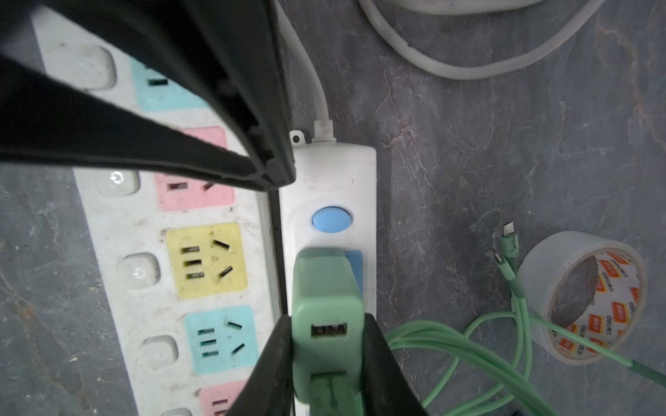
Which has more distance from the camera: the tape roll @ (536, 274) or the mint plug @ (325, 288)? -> It's the tape roll.
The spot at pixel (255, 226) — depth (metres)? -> It's roughly 0.116 metres from the lens.
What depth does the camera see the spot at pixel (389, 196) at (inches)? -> Roughly 6.1 inches.
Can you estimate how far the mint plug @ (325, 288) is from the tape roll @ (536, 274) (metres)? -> Just about 0.175 metres.
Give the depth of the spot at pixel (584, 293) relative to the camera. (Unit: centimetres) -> 19.4 centimetres, roughly.
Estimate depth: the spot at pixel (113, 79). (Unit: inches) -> 3.9 inches from the camera.
